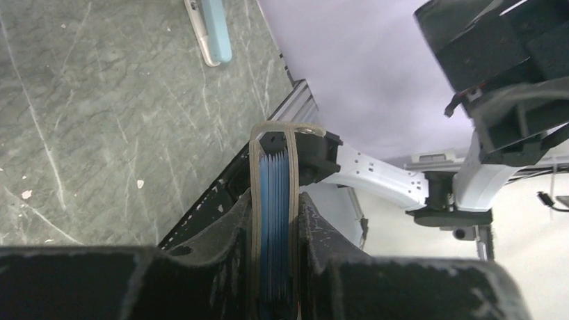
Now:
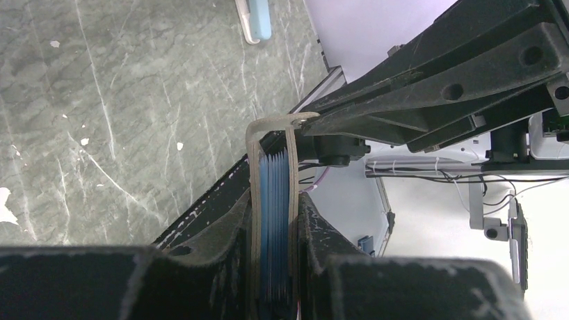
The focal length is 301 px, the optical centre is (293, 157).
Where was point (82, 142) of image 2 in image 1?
[23, 195]
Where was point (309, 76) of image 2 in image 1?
[274, 93]
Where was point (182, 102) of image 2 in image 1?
[140, 136]
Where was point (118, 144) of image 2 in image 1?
[68, 191]
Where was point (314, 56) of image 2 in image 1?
[277, 72]
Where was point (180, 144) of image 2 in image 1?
[140, 181]
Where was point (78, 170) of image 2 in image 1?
[21, 228]
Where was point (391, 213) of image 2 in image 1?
[365, 219]
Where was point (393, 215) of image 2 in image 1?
[366, 221]
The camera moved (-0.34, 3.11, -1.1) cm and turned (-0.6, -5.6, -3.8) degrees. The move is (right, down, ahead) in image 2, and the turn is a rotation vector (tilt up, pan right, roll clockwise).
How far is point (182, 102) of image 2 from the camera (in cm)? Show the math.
Same point in image 1: (140, 136)
Lens distortion: small
Without the rotation = (140, 136) rotated by (0.6, 5.6, 3.8) degrees = (177, 125)
Disparity in y = 125 - 102 = 23 px
Pixels from centre = 125 - 157 = -32 px
Depth = (focal length * move down - pixels from centre * move ahead) / disparity = (301 * 3.11 - (-32) * (-1.1)) / 23 = (936.11 - 35.2) / 23 = 900.91 / 23 = 39.2 cm
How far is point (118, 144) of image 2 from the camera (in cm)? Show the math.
Same point in image 1: (68, 191)
Lens distortion: small
Without the rotation = (68, 191) rotated by (0.6, 5.6, 3.8) degrees = (110, 173)
Disparity in y = 173 - 144 = 29 px
Pixels from centre = 173 - 157 = 16 px
Depth = (focal length * move down - pixels from centre * move ahead) / disparity = (301 * 3.11 - 16 * (-1.1)) / 29 = (936.11 - (-17.6)) / 29 = 953.71 / 29 = 32.9 cm
